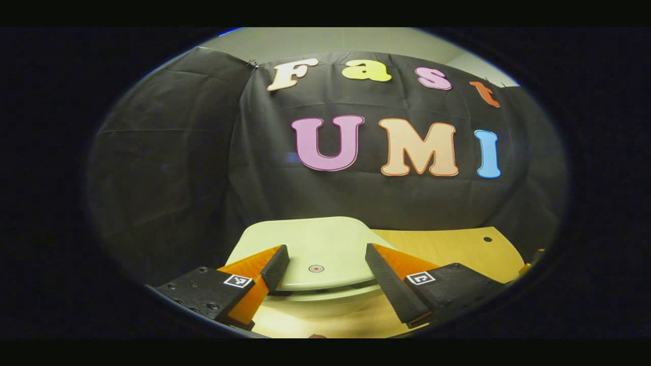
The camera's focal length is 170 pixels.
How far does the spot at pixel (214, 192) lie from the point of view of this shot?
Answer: I'd estimate 24.9 inches.
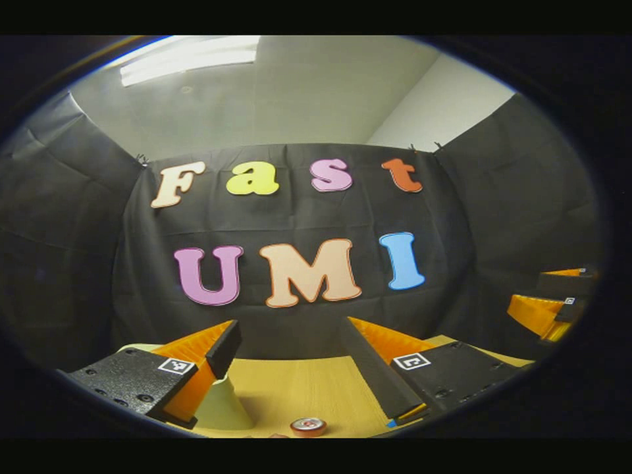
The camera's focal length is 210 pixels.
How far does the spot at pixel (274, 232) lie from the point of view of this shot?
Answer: I'd estimate 30.5 inches.
